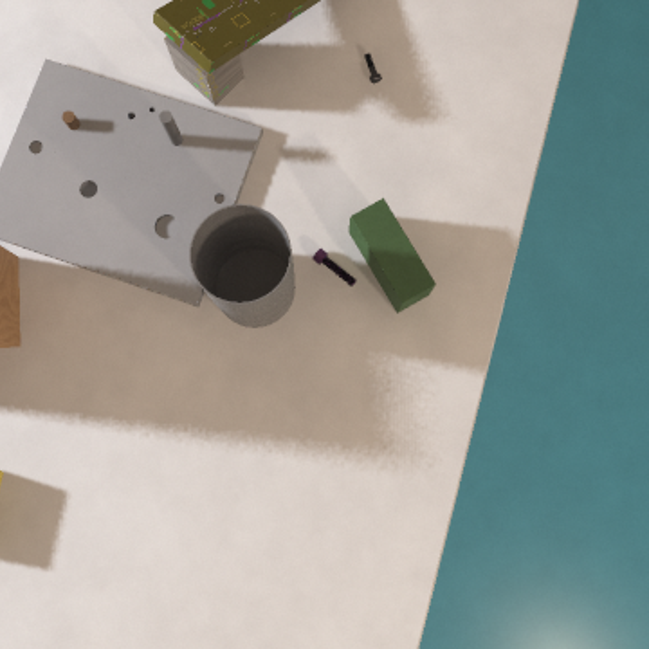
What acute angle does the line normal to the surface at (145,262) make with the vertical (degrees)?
Around 0 deg.

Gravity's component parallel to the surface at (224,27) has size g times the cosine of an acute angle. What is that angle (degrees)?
Around 68 deg.

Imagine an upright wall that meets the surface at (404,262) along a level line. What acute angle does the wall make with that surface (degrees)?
Around 90 deg.

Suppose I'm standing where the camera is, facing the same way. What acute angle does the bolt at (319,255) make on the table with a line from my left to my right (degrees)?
Around 39 deg.

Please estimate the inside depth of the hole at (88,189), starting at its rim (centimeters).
Around 1 centimeter.

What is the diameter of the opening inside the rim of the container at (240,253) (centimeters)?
Around 7 centimeters.

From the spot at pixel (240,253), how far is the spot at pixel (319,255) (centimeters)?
Around 7 centimeters.

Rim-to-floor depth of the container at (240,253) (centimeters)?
Around 12 centimeters.

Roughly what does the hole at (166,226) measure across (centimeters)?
Around 2 centimeters.

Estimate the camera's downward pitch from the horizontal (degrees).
Around 81 deg.

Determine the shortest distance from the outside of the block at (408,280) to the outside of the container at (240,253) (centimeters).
Around 6 centimeters.

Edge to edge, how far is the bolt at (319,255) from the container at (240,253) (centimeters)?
Around 2 centimeters.

